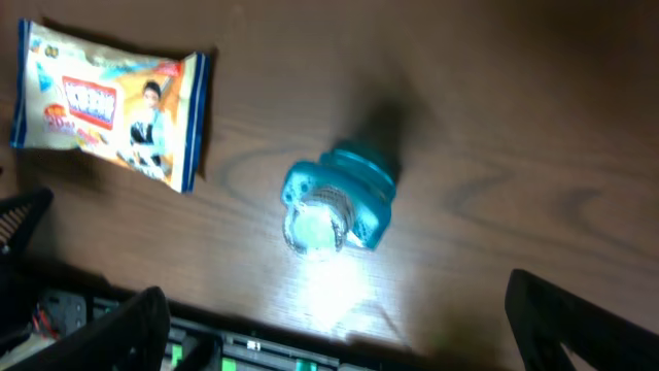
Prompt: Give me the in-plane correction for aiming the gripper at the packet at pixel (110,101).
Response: That's 208 mm left and 11 mm up.

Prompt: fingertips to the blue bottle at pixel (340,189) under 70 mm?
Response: No.

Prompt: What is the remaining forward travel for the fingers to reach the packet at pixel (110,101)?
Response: 247 mm in the pointing direction.

